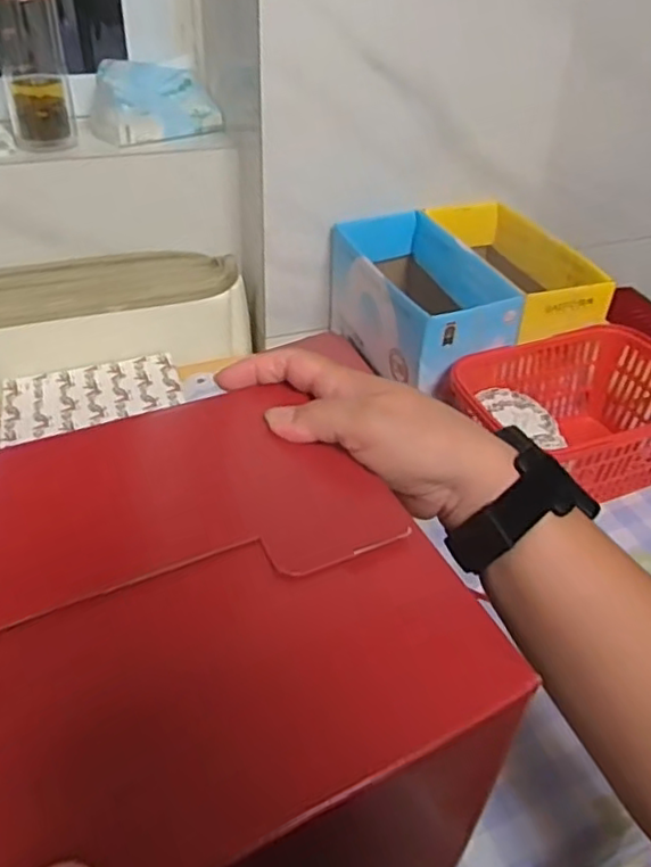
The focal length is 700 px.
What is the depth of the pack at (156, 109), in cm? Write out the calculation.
Opposite edges: (89, 113), (221, 113)
True size ≈ 15.5 cm
Size in pixels = 221 - 89 = 132 px
Depth = focal length · true size / size in pixels = 700 · 15.5 / 132 = 82.2 cm
